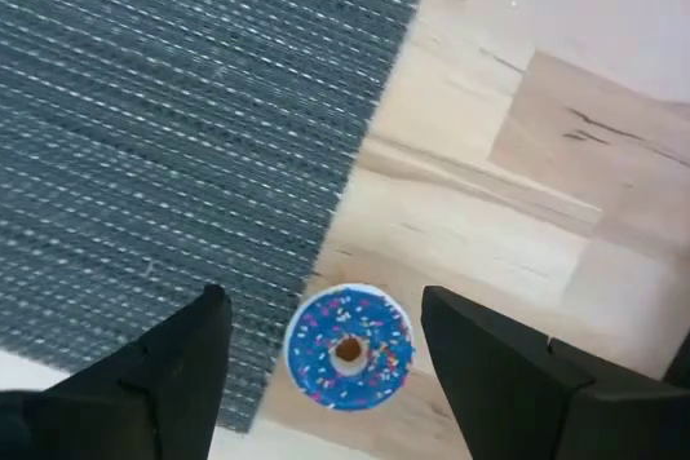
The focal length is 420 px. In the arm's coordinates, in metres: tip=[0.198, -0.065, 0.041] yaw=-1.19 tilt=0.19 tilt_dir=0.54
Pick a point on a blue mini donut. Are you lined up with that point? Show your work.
Blue mini donut: at (348, 312)
Where the gripper would land: (322, 252)
Gap right in the picture ~ 0.009 m
Gap up in the picture ~ -0.019 m
Picture right, in the arm's axes = (cos(yaw), sin(yaw)) = (cos(-1.19), sin(-1.19)) = (0.372, -0.928)
Picture up, in the arm's axes = (-sin(yaw), cos(yaw)) = (0.928, 0.372)
Move = gap right * picture right + gap up * picture up = 0.009 * (0.372, -0.928) + (-0.019) * (0.928, 0.372) = (-0.014, -0.015) m
New position = tip + move = (0.198, -0.065) + (-0.014, -0.015) = (0.184, -0.080) m
Length of the move = sqrt((-0.014)**2 + (-0.015)**2) = 0.021 m
Lined up (within 0.02 m)? 0.021 >= 0.02, so no
